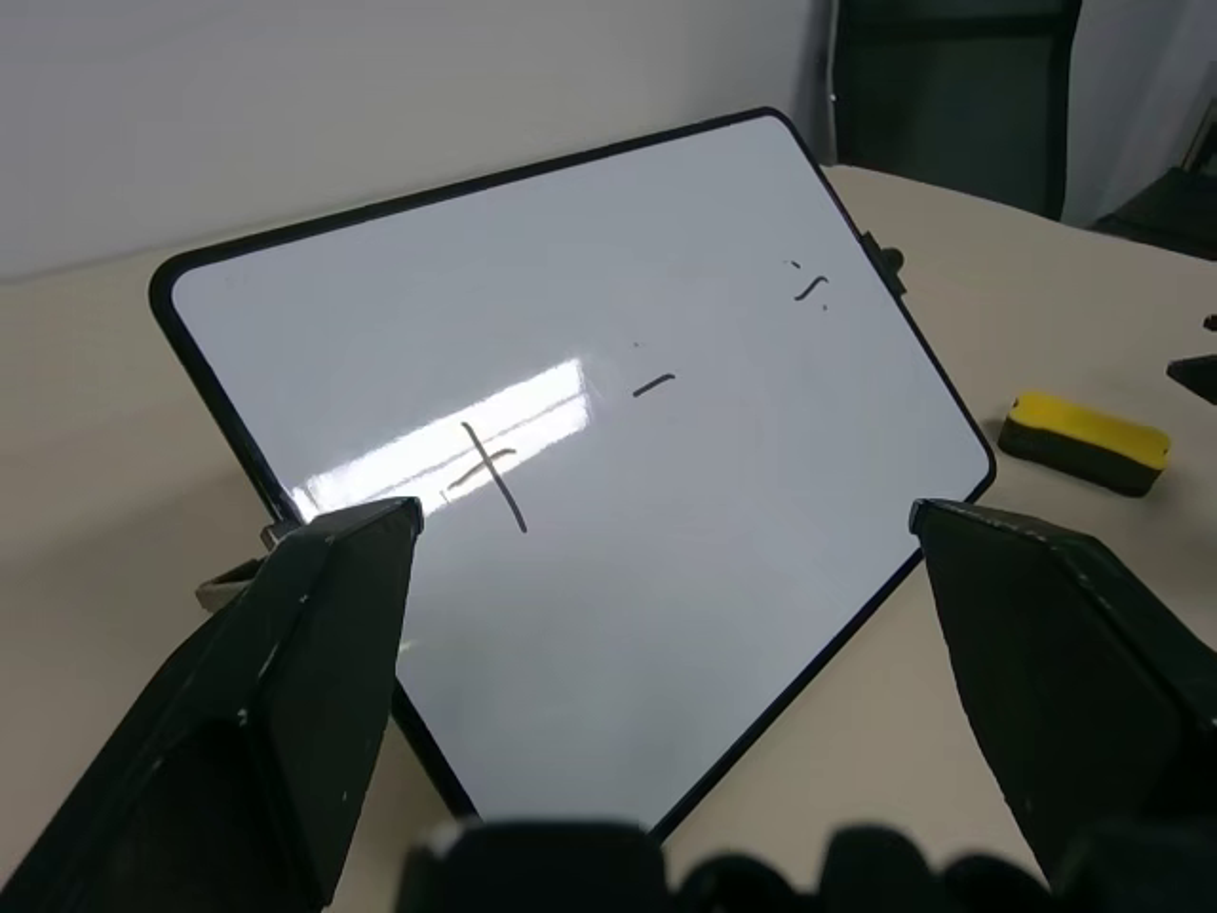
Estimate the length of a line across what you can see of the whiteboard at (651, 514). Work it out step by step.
Real size: about 19.5 cm
Edge pixels: (453, 188), (773, 715)
Size in the image = sqrt((773 - 453)^2 + (715 - 188)^2) = 617 px
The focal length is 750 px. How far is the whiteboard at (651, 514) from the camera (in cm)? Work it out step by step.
Depth = focal length * real size / size in the image = 750 * 19.5 / 617 = 23.7 cm
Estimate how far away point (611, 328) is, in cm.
25.2
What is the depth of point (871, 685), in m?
0.256
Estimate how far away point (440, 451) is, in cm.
20.9
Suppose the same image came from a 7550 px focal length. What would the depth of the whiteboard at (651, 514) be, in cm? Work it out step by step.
Depth = focal length * real size / size in the image = 7550 * 19.5 / 617 = 238.6 cm
